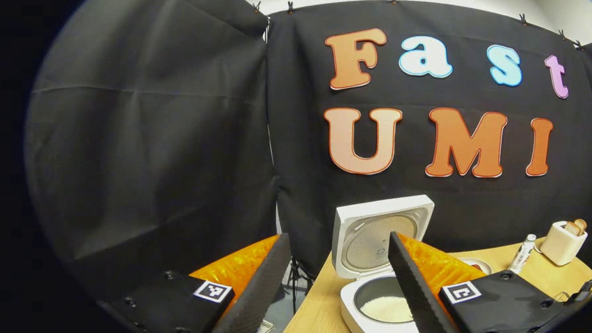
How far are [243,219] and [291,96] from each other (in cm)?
64.5

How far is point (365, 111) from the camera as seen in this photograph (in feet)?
2.525

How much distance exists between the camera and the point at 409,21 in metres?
0.590

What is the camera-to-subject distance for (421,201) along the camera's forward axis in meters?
0.369

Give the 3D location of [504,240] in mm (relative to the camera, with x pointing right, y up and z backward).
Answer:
(881, -423, -531)

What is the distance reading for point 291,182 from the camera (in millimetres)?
1011

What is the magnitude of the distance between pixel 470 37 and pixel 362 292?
110.9 cm

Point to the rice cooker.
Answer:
(382,314)

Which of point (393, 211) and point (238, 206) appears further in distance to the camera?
point (238, 206)

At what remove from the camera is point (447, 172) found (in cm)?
64.7

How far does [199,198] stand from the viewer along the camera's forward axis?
639mm

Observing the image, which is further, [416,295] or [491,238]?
[491,238]

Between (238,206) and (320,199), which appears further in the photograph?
(320,199)

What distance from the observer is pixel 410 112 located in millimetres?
683

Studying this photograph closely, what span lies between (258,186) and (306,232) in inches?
15.02

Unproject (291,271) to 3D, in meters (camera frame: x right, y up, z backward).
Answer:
(-0.061, -0.738, -1.164)

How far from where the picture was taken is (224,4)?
1.959 ft

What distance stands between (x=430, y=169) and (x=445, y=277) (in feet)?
2.448
